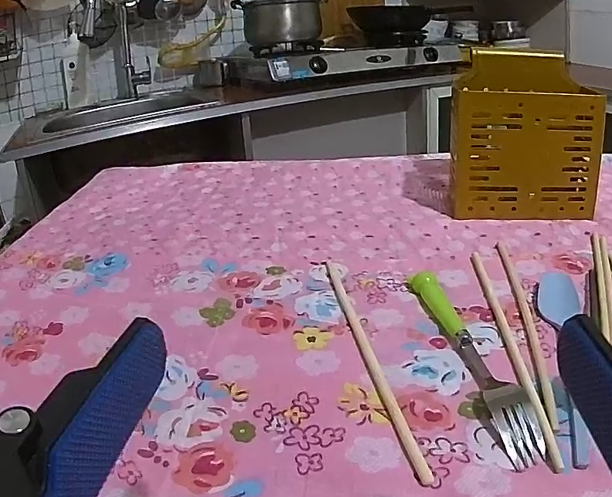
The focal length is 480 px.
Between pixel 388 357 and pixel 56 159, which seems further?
pixel 56 159

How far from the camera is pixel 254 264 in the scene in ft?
1.315

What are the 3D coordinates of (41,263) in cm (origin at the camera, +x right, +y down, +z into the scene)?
(-25.9, 2.2, 41.6)

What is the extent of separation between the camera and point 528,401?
0.763ft

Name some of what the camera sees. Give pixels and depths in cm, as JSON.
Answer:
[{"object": "pink flowered tablecloth", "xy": [220, 228], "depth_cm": 47.3}]

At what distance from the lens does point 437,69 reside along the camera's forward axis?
4.755 feet

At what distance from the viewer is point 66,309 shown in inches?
13.67

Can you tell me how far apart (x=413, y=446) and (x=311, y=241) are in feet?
0.798

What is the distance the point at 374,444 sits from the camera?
0.229 meters

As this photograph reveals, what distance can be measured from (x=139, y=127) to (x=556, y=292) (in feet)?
3.200

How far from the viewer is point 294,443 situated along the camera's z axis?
235 millimetres

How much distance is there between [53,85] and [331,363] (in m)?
1.535

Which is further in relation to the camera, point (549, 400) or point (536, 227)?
point (536, 227)

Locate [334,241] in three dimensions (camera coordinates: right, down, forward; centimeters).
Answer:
(2.5, -0.6, 43.1)

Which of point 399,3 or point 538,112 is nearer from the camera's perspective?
point 538,112

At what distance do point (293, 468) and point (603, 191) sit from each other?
1.562ft

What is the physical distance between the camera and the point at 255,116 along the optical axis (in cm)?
121.5

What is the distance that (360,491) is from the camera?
0.204m
